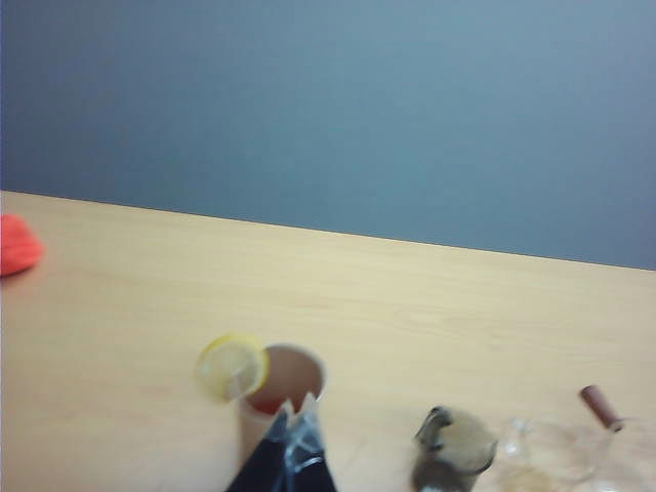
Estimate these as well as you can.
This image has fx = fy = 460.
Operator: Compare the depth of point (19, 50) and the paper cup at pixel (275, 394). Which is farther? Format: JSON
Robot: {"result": "point (19, 50)"}
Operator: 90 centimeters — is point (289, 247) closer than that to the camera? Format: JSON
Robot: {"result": true}
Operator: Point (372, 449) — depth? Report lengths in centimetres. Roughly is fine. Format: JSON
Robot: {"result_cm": 43}
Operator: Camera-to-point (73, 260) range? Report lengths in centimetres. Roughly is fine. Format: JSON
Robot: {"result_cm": 61}
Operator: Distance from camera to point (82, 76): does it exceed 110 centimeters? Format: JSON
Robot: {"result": false}
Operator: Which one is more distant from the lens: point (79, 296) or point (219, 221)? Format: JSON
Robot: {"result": "point (219, 221)"}
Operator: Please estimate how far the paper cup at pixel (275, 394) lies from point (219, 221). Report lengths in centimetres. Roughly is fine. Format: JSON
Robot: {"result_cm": 40}
